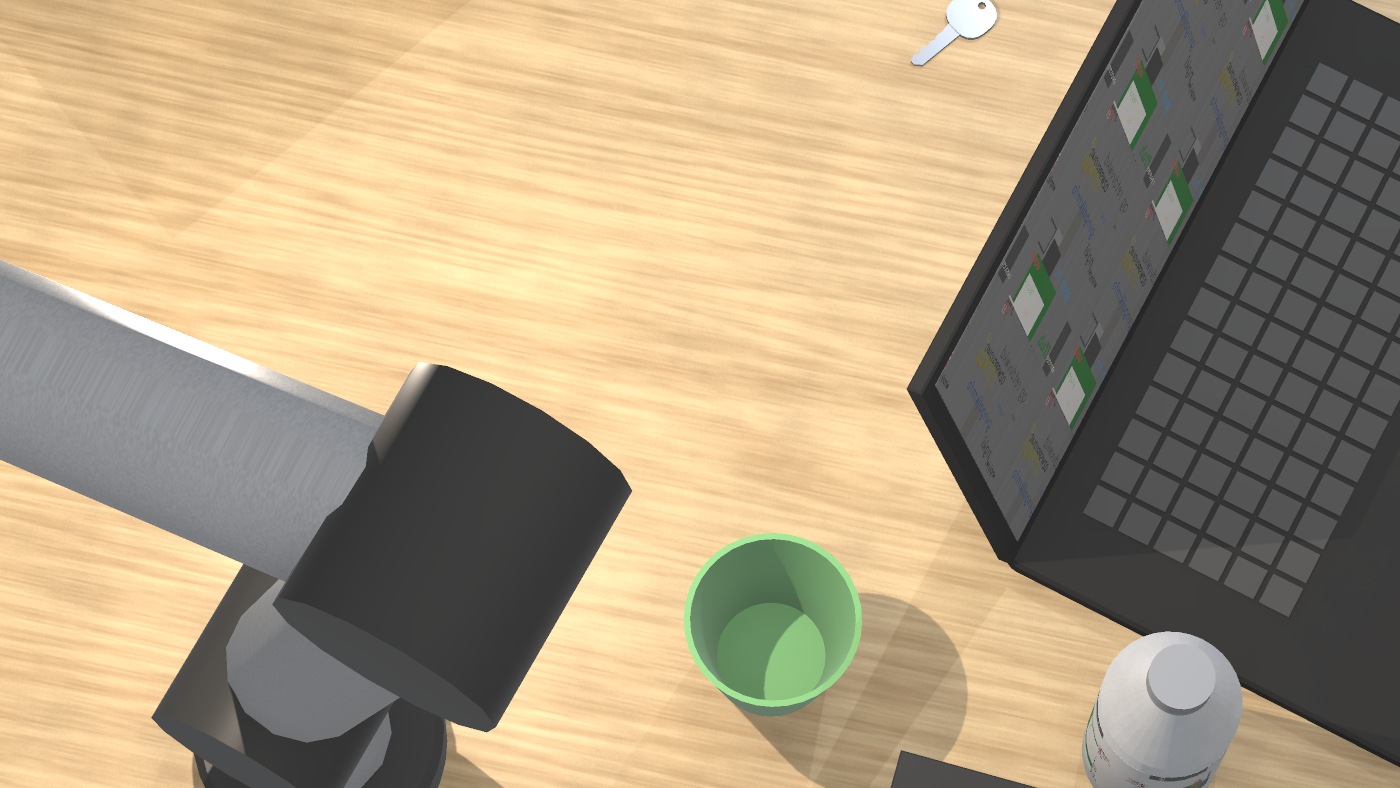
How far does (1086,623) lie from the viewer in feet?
7.400

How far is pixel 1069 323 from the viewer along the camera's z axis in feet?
7.212

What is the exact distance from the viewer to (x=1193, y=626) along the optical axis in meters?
2.243

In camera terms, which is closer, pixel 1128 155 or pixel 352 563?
pixel 352 563

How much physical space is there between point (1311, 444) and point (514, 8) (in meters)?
0.455

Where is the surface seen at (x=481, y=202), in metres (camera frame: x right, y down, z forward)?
(-0.109, -0.095, 2.317)

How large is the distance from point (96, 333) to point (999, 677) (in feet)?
2.237

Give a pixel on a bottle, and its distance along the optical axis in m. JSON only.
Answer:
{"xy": [1162, 715], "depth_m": 2.096}

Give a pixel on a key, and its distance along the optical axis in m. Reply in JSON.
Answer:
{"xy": [960, 25], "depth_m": 2.339}

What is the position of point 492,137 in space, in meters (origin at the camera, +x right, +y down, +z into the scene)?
(-0.104, -0.128, 2.327)

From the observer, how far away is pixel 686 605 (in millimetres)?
2178

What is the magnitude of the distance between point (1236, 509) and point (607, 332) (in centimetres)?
32.1

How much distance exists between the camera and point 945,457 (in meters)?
2.141

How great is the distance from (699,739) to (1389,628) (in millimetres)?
337

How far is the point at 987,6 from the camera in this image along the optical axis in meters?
2.342

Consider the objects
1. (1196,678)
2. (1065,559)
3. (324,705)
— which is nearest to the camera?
(324,705)

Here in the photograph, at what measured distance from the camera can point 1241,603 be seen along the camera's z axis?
7.368 ft

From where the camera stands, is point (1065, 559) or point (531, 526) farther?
point (1065, 559)

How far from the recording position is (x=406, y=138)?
2327mm
